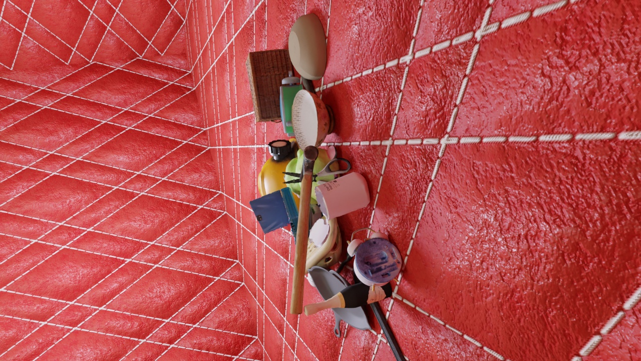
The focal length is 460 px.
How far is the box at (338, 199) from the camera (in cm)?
96.9
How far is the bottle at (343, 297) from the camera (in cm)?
93.4
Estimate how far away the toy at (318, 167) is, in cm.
111.9
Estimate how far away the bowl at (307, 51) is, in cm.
107.6
